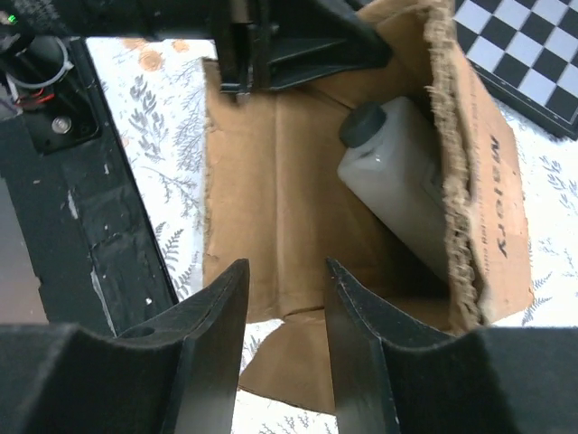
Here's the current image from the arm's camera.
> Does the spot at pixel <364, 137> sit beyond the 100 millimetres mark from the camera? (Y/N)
Y.
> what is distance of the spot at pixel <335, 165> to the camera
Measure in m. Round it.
0.26 metres.
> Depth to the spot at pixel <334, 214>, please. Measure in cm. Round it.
26 centimetres.
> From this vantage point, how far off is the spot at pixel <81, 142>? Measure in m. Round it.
0.38 metres.
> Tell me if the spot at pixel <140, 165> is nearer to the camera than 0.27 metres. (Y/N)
N.
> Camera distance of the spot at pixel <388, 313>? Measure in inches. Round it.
3 inches.
